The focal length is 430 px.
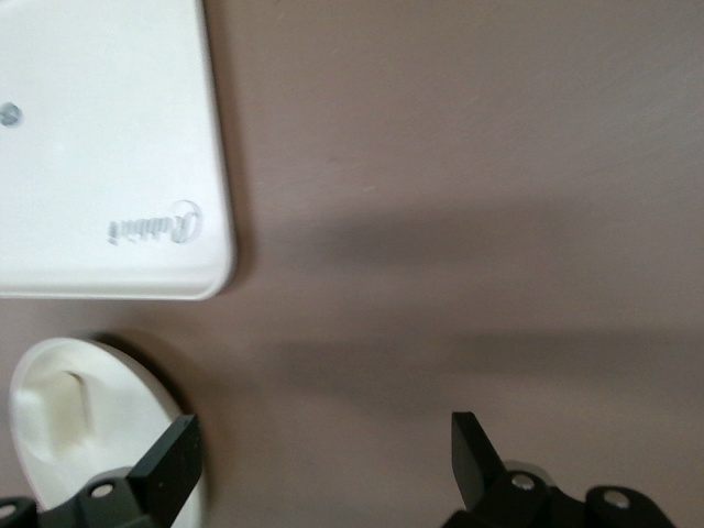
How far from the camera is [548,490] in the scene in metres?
0.100

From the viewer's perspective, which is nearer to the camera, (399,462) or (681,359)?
(681,359)

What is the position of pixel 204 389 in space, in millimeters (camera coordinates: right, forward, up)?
(-106, 298, -87)

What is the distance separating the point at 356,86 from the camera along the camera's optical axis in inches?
8.51

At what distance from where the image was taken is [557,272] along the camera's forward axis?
0.643 ft

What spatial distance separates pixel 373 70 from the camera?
0.211 m

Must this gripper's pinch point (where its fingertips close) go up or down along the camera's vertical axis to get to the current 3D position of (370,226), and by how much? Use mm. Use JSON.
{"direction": "up", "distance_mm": 81}

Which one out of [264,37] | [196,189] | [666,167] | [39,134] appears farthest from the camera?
[39,134]

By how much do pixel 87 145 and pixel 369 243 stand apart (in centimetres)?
21.4

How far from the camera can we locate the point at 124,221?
292 millimetres

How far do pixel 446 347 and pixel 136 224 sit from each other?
0.715 feet

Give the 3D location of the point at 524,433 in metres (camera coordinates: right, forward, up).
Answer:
(0.087, 0.216, -0.086)

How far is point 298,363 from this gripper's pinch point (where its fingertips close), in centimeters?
10.2

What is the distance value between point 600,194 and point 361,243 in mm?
115

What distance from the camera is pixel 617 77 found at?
0.173 metres

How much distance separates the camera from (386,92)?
211 millimetres

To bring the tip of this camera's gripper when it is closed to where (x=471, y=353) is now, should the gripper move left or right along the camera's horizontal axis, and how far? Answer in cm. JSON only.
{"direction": "right", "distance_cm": 7.1}

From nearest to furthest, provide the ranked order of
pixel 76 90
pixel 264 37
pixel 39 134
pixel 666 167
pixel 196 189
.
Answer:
pixel 666 167 < pixel 264 37 < pixel 196 189 < pixel 76 90 < pixel 39 134

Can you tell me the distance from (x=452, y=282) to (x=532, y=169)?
65 mm

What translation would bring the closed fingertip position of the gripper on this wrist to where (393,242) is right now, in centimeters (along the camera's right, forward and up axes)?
(3.1, 6.1, 7.2)

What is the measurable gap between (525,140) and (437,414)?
5.82 inches

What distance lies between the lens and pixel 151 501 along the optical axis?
4.46 inches

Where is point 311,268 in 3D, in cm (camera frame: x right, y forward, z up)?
(-2.5, 24.7, -0.2)

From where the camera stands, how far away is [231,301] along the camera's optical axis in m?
0.274

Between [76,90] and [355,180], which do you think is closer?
[355,180]

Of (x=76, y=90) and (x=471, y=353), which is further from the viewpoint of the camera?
(x=76, y=90)

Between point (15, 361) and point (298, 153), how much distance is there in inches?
13.56
